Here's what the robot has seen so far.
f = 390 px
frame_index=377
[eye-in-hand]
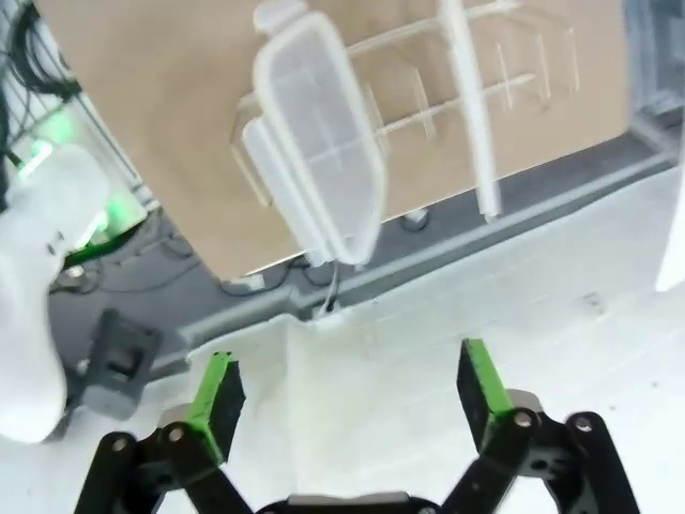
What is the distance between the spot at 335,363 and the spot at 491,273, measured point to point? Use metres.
Around 0.76 meters.
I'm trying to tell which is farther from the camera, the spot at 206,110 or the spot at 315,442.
The spot at 315,442.
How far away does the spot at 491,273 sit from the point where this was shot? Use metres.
Around 1.57 meters.
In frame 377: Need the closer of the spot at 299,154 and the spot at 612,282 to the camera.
The spot at 299,154.
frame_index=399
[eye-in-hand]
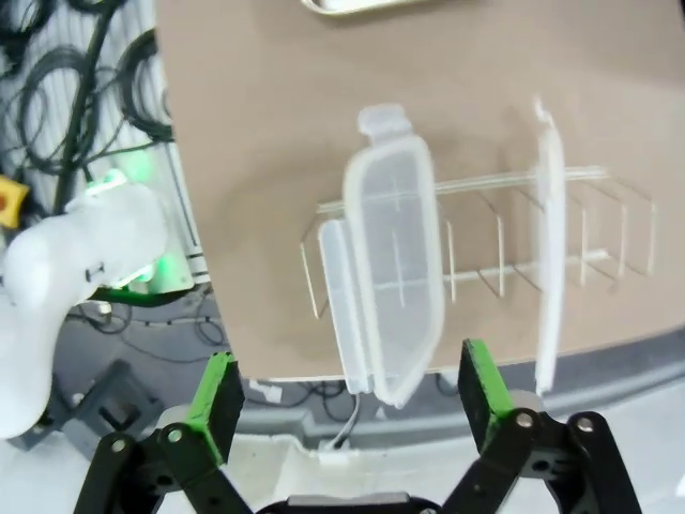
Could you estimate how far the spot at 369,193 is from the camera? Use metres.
Around 0.23 meters.
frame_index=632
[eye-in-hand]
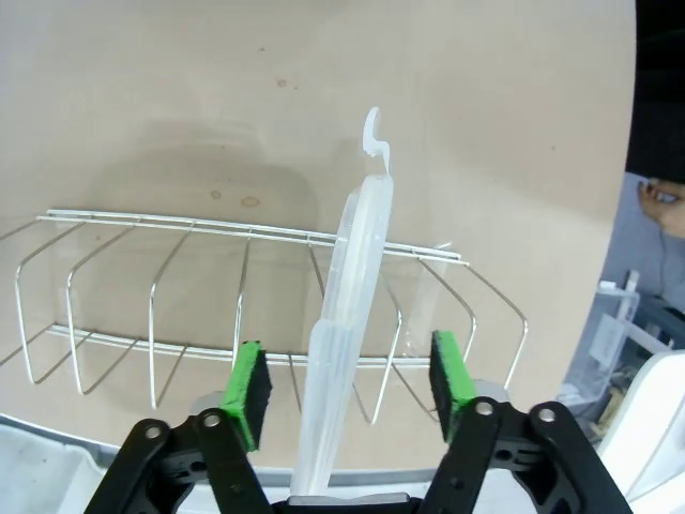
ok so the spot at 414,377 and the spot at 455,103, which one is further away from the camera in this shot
The spot at 414,377.
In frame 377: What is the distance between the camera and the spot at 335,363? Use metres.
Around 1.57 meters.
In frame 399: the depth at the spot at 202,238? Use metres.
Around 0.41 meters.
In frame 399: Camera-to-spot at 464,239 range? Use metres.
Around 0.37 meters.
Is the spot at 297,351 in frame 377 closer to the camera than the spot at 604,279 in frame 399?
No.
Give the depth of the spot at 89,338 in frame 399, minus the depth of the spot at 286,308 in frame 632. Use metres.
1.38 meters.
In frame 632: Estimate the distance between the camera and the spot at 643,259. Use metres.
Around 1.46 meters.
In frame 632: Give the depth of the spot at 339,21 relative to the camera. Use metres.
Around 0.22 meters.
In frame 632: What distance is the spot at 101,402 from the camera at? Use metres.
Around 0.26 meters.
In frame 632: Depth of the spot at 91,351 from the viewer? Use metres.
Around 0.25 meters.
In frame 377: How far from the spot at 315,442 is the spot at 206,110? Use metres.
Around 1.30 meters.
